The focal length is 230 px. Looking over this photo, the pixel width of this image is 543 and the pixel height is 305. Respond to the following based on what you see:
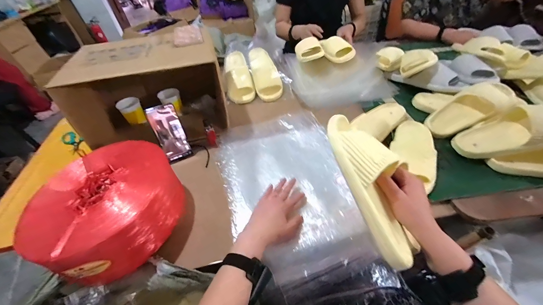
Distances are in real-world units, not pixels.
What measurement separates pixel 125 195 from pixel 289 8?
3.979 feet

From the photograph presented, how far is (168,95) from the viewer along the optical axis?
80.7cm

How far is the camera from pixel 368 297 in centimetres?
49.5

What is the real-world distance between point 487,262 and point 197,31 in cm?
98.8

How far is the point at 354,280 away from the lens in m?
0.506

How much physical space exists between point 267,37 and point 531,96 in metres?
2.382

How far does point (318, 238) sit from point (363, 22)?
4.233 ft

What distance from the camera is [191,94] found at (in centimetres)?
88.2

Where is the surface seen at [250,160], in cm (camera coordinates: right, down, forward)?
(-5.8, 2.3, 64.5)

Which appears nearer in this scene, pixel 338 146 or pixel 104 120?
pixel 338 146

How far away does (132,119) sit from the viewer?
79.5 centimetres

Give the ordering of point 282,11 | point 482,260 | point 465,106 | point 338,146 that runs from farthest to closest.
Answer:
point 282,11
point 465,106
point 482,260
point 338,146

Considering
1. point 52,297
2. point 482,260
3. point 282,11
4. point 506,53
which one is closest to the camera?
point 52,297

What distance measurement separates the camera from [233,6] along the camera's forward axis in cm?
237.7

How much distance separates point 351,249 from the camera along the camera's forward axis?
0.471m

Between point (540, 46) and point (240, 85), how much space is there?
1.438 meters

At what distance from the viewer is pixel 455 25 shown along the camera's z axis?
1.330 meters

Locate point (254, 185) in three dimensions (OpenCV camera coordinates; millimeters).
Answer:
(-44, 85, 591)

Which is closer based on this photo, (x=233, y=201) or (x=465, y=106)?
(x=233, y=201)

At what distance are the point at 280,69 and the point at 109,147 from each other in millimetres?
715

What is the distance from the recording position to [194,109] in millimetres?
776

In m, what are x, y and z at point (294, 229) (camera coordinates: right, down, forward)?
(0.047, 0.156, 0.471)

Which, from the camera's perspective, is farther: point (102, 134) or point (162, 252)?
point (102, 134)
